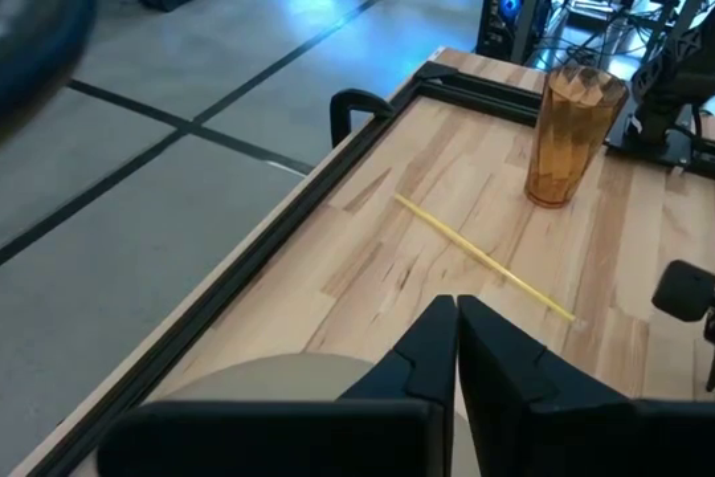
distance camera the yellow stick
[cm] Reply in plain English.
=> Looking through the camera, the yellow stick is about 54.5 cm away.
What width must the gripper clear to close on the cup? [cm] Reply in plain English.
=> The estimated width of the cup is 7.2 cm.
At what distance from the camera does the cup appear? [cm] Reply in plain English.
=> The distance between the camera and the cup comes out to 44.3 cm.
Roughly how long would you say the cup is? [cm] Reply in plain English.
=> Along its longest axis, the cup measures 16.9 cm.
